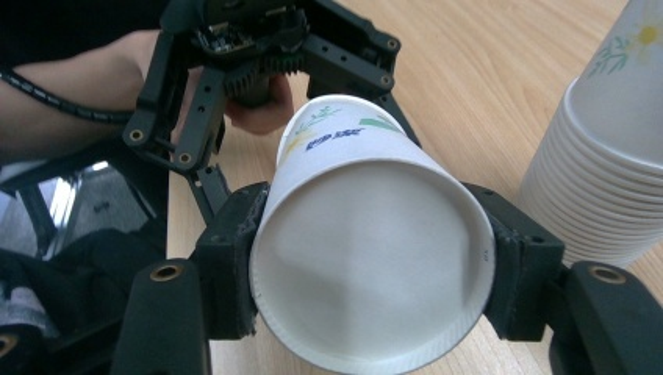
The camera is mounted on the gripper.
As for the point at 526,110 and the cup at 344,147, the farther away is the point at 526,110.
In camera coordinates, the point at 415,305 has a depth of 7.9cm.
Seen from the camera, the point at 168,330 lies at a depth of 5.3cm.
